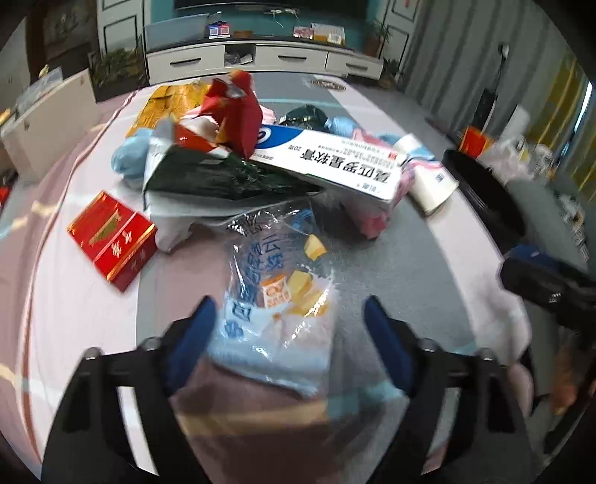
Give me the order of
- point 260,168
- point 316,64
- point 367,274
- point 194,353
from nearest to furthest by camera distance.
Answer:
point 194,353, point 260,168, point 367,274, point 316,64

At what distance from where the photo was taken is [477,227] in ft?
0.782

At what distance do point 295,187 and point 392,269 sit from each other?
10.9 centimetres

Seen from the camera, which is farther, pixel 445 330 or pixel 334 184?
pixel 445 330

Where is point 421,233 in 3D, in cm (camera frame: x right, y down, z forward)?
(14.1, -0.7, 21.4)

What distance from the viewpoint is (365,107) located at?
393 mm

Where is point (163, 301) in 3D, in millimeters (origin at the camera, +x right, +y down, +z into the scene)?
(-92, 45, 146)

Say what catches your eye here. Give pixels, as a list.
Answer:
- clear plastic wrapper (276, 283)

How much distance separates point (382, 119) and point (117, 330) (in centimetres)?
49.3

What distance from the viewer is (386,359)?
8.9 centimetres

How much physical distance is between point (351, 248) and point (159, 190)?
15.5cm

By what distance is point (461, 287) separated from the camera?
0.181 m

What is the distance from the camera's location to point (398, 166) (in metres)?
0.124

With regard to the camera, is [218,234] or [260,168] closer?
[260,168]

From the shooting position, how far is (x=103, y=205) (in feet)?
0.521

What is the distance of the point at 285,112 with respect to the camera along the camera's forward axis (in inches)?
12.77

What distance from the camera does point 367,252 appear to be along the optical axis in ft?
0.627

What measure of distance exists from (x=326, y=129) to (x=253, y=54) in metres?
1.767
